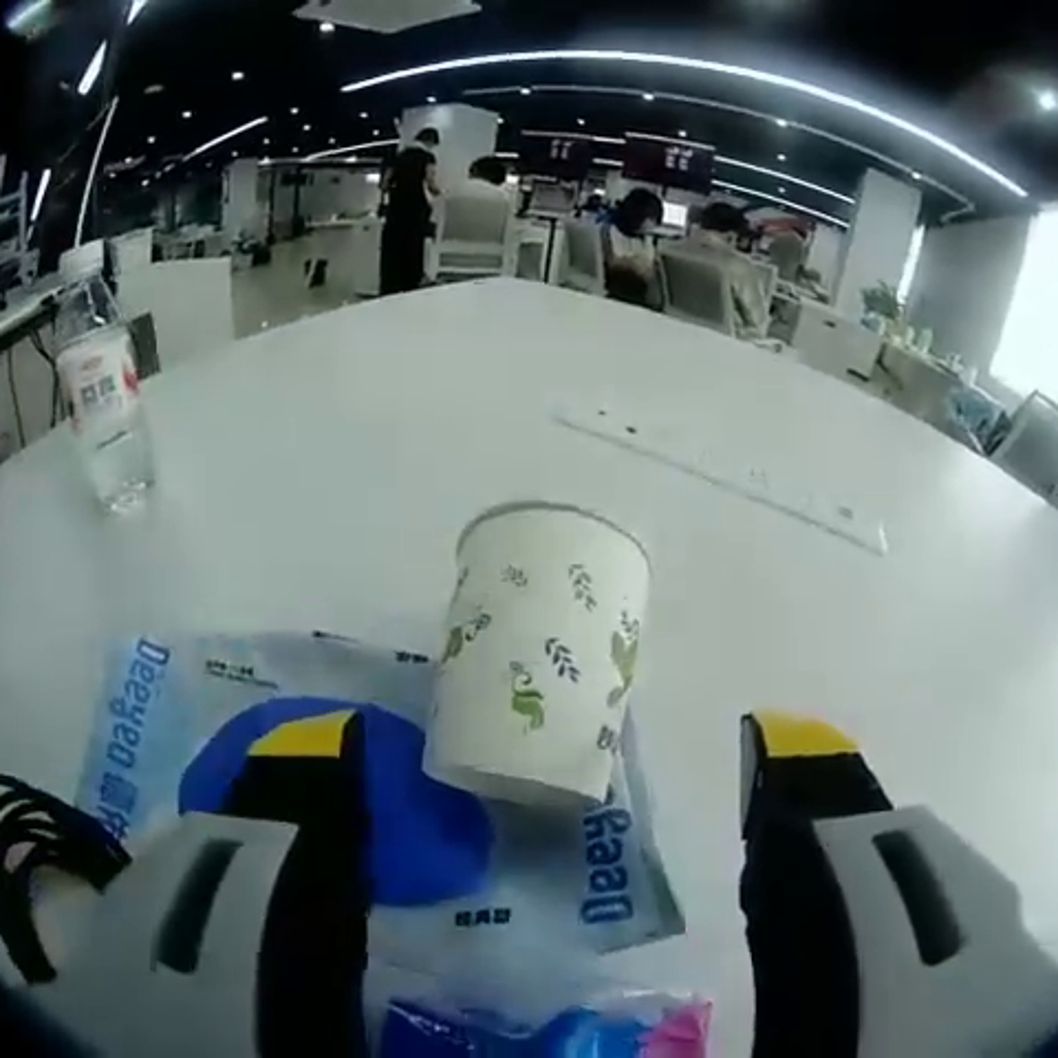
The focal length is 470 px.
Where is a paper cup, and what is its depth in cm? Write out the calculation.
Location: (547, 611)
Edges: (445, 638), (632, 669)
Size in the image = sqrt((632 - 445)**2 + (669 - 638)**2) = 190 px
True size ~ 5.4 cm
Distance = focal length * true size / size in the image = 470 * 5.4 / 190 = 13.4 cm
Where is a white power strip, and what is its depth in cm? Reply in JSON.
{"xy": [655, 441], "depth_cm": 37.7}
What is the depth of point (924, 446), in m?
0.564
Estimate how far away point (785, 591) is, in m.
0.250
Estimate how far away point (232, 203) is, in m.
3.526
